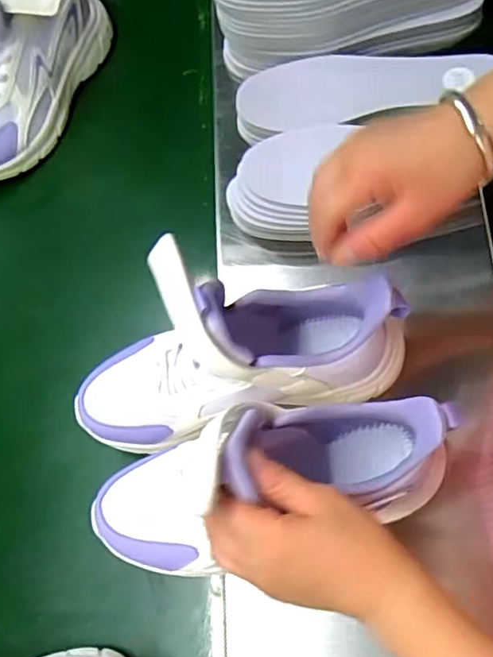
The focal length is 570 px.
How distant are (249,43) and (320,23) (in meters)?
0.068

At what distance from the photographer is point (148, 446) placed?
1.448ft

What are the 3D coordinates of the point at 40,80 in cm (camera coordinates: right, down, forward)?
(-20.4, -24.4, 60.9)

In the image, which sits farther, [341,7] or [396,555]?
[341,7]

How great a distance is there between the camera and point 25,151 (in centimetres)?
61.9

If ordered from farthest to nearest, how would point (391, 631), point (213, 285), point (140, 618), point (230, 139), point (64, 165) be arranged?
point (64, 165)
point (230, 139)
point (140, 618)
point (213, 285)
point (391, 631)

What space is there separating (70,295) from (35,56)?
23.4 centimetres

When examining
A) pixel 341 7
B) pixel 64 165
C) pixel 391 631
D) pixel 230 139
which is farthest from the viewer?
pixel 64 165

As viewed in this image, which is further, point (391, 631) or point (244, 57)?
point (244, 57)

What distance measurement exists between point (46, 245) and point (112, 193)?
9.2 cm

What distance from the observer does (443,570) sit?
0.518 meters

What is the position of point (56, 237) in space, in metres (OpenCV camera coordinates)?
(-0.193, -0.091, 0.607)

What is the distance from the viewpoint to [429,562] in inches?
21.18

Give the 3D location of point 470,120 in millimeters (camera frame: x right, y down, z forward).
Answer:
(117, -107, 301)

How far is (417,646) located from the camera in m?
0.253

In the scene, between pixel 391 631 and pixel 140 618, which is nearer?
pixel 391 631

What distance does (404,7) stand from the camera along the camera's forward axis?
526 mm

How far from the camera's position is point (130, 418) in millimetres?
417

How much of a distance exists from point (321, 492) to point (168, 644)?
236 mm

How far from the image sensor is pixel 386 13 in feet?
1.730

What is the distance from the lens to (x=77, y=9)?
62.6cm

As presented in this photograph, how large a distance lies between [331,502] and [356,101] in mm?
360

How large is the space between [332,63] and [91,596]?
498mm
